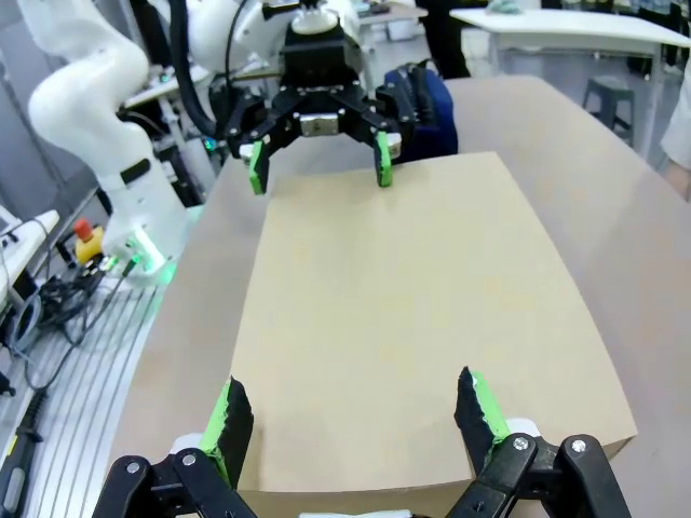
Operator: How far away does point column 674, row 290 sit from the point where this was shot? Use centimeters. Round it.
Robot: 26
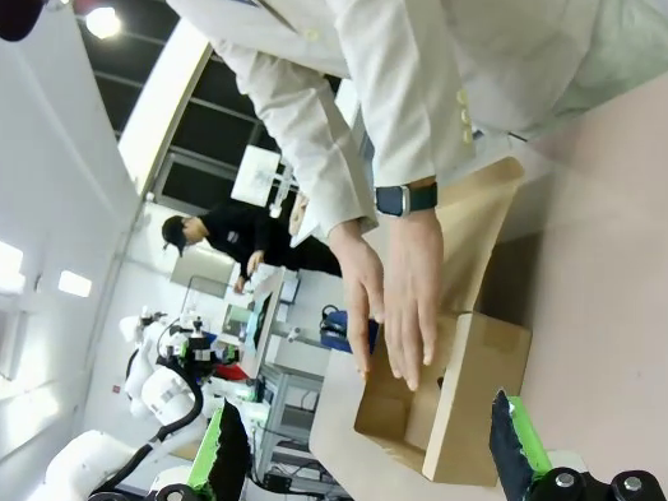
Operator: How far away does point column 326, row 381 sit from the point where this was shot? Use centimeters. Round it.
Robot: 113
